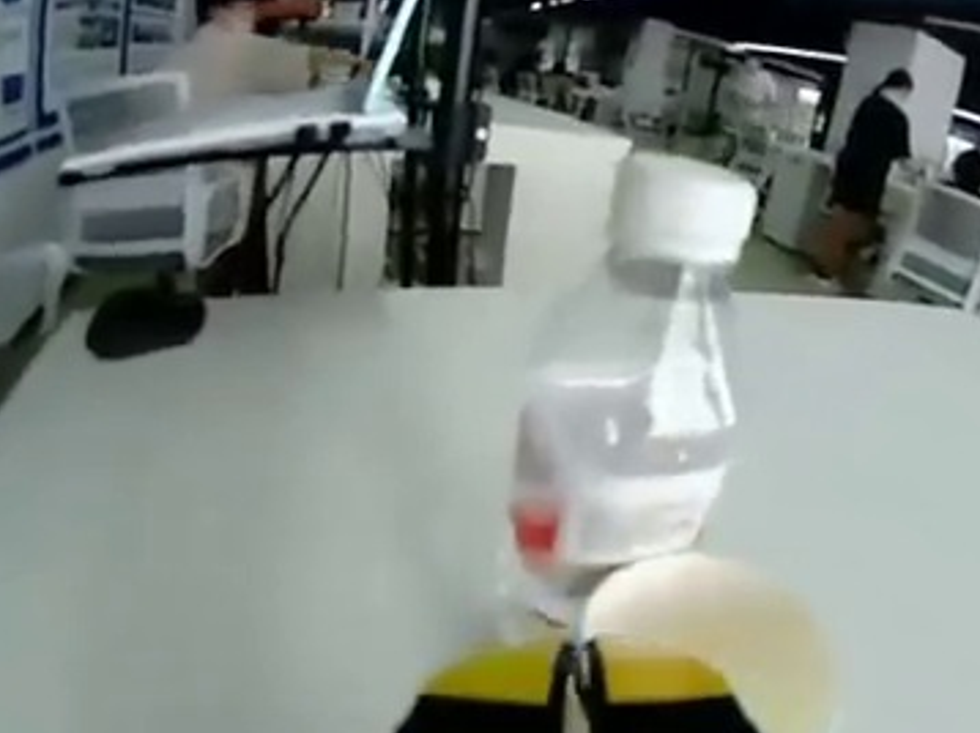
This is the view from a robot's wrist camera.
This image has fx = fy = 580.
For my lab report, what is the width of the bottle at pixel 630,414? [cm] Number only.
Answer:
5.3
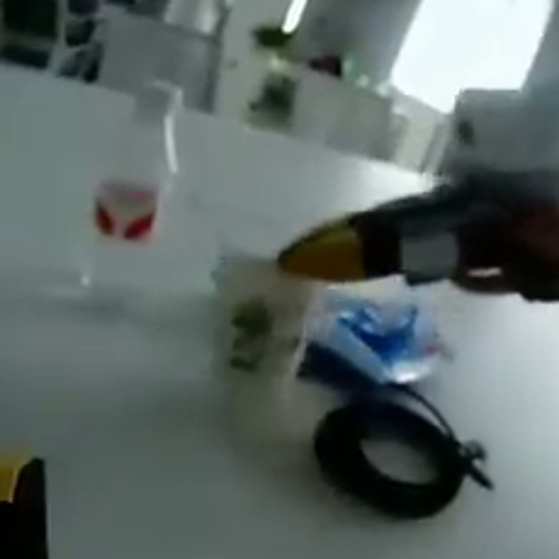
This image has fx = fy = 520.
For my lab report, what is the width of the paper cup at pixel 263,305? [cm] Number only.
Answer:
5.4
